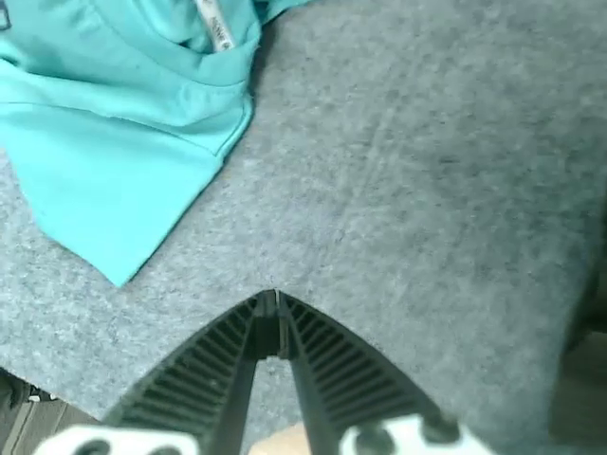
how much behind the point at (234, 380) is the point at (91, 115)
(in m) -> 0.153 m.
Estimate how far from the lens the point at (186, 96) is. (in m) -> 0.234 m.
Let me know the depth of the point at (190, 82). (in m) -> 0.230 m.
